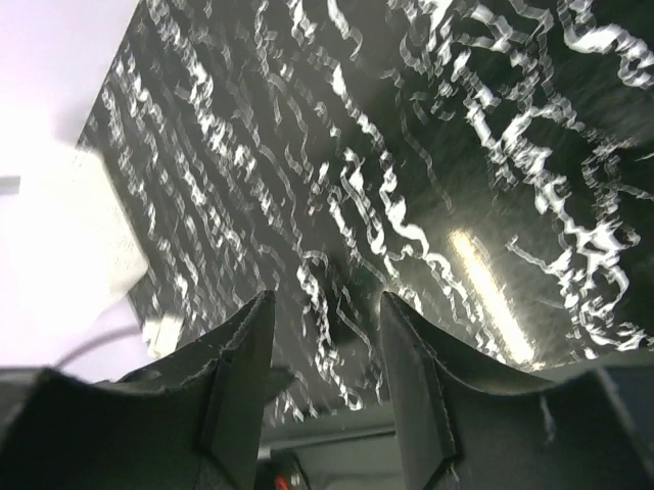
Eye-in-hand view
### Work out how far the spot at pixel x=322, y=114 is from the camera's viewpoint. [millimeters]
462 mm.

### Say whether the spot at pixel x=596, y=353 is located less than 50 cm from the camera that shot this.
Yes.

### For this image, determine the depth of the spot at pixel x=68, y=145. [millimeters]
882 mm.

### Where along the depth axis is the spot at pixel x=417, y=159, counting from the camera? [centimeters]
40.3 cm.

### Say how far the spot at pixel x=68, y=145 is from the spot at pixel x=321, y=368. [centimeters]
76.7 cm.

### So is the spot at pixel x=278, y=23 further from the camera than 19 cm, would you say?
Yes.

